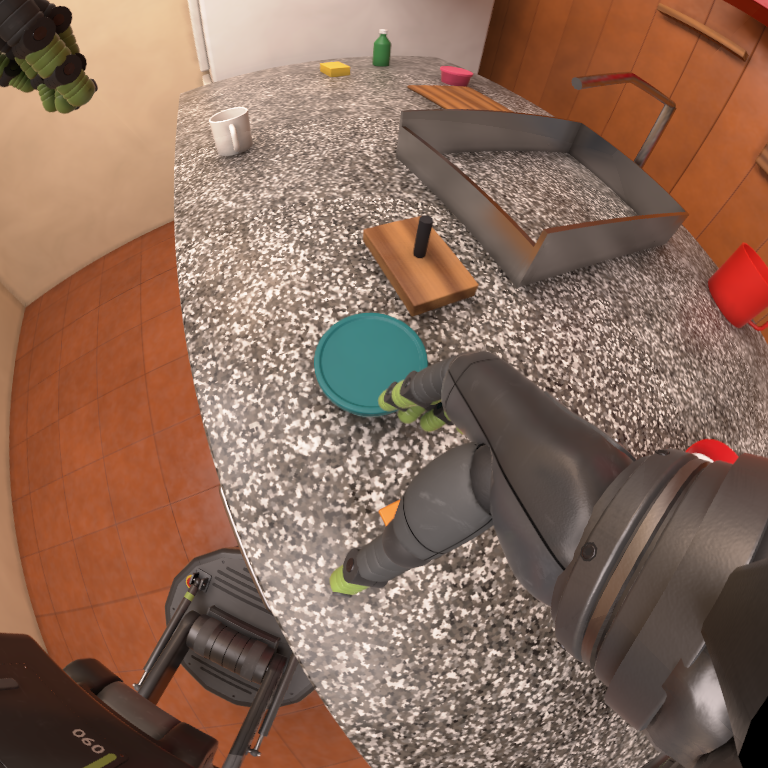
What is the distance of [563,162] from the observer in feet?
2.02

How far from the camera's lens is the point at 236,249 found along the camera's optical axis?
0.41 m

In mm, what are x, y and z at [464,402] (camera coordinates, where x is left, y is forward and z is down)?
(-28, 116, 6)

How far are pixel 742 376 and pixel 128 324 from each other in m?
2.24

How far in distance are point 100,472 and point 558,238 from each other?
167.8cm

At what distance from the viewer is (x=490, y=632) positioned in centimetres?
24.6

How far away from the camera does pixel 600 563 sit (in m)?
0.05

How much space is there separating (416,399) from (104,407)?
1628mm

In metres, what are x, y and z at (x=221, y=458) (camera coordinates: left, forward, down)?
(0.158, 0.298, 0.073)

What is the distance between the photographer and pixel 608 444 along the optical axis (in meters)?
0.07

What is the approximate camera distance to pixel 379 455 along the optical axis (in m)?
0.31

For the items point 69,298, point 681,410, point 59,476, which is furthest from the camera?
point 69,298

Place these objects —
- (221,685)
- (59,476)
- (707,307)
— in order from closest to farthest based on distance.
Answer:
(707,307) < (221,685) < (59,476)

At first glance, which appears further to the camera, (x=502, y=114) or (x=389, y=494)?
(x=502, y=114)

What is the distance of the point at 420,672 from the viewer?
0.746ft

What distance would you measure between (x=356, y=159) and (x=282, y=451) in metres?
0.52

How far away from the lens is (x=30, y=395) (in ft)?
3.73

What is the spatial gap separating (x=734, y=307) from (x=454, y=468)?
0.82m

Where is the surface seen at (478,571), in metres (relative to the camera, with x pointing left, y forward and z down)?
(-0.087, 0.271, 0.173)

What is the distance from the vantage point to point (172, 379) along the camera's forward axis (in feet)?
4.11

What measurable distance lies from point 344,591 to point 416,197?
1.721ft

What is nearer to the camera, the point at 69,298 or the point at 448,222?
the point at 448,222

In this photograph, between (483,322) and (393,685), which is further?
(483,322)
